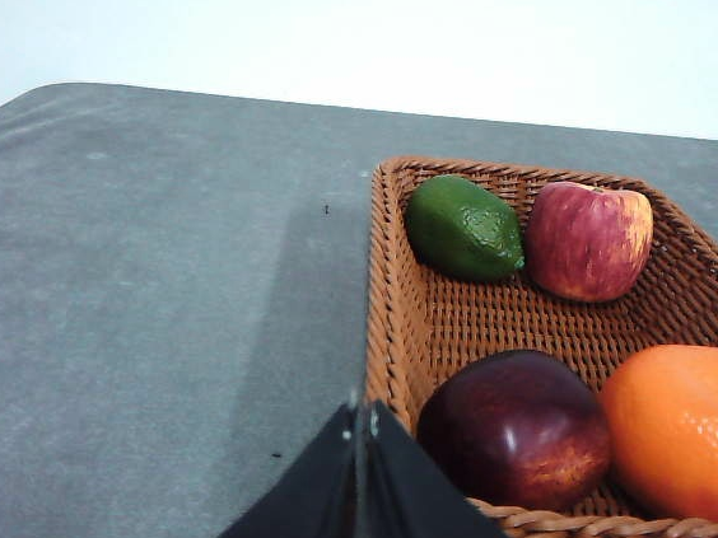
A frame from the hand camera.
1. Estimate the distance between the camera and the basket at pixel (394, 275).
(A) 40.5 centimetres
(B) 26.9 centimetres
B
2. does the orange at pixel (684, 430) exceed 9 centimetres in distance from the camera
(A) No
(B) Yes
B
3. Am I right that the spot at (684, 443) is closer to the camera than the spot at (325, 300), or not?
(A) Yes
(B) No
A
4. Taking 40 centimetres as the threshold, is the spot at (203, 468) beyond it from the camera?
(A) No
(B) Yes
A
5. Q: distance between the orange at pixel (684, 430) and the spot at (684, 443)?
0.4 centimetres.
